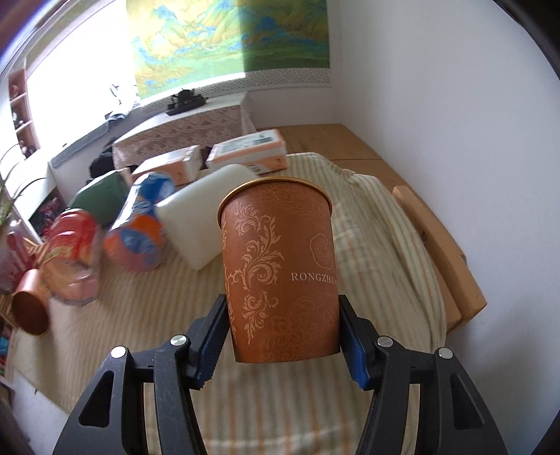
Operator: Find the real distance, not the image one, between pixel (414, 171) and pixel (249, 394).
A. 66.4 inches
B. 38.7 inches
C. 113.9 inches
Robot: B
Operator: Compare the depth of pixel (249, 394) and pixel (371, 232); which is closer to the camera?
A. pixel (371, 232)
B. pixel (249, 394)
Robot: B
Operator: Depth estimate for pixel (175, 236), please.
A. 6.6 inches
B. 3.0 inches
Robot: A
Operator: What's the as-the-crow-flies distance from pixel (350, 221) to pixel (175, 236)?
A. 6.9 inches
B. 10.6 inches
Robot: A
